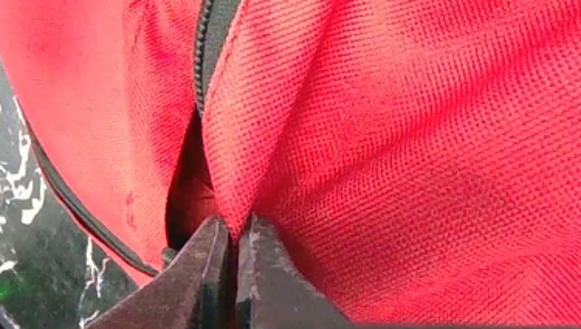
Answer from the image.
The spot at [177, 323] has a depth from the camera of 8.5 cm.
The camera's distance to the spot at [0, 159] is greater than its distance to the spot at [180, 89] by 20.2 cm.
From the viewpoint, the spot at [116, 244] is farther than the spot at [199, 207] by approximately 9.3 cm.
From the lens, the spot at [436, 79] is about 14.2 cm away.
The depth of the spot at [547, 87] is 13.0 cm.
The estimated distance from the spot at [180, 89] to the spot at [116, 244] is 11.8 cm.
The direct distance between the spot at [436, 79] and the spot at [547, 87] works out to 2.3 cm.
